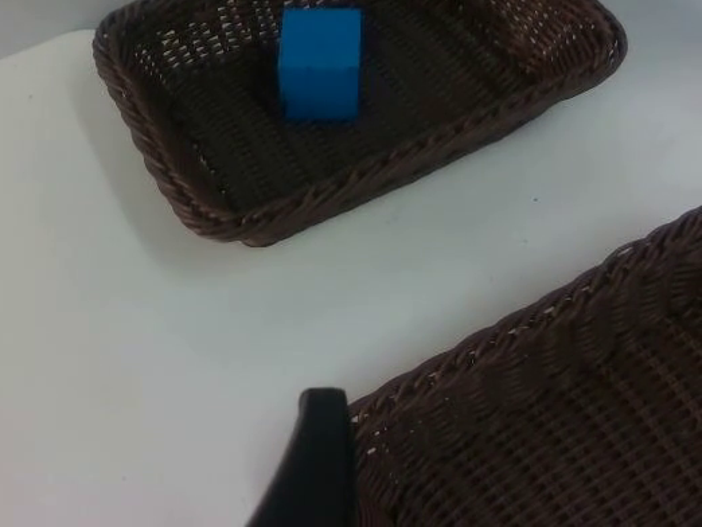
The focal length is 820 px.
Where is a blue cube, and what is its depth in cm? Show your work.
Pixel: (319, 65)
Edge pixels: (317, 119), (321, 8)
Size in pixels = √((321 - 317)² + (119 - 8)²) = 111 px
Real size ≈ 6.9 cm
Distance = focal length × real size / size in pixels = 820 × 6.9 / 111 = 51.0 cm
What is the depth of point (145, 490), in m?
0.437
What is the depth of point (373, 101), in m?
0.545
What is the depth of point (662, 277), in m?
0.433
